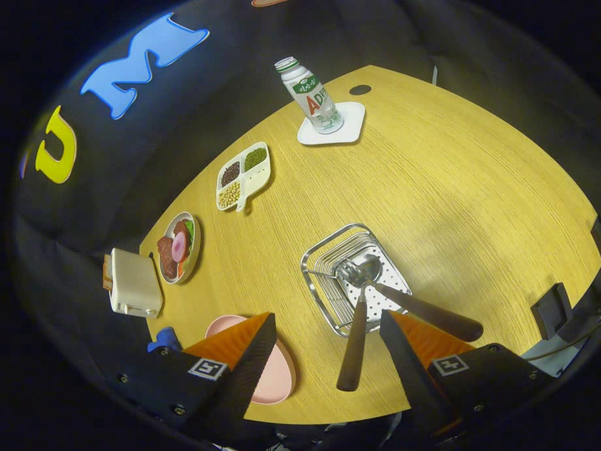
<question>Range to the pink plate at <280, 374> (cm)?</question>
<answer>about 24.2 centimetres</answer>
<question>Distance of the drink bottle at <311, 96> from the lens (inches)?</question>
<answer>about 11.2 inches</answer>
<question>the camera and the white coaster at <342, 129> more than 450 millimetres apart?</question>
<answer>no</answer>
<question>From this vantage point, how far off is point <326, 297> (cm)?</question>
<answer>about 26.5 centimetres</answer>
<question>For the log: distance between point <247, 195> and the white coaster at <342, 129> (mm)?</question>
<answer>about 226 millimetres</answer>
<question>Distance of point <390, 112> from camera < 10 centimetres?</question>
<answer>no</answer>
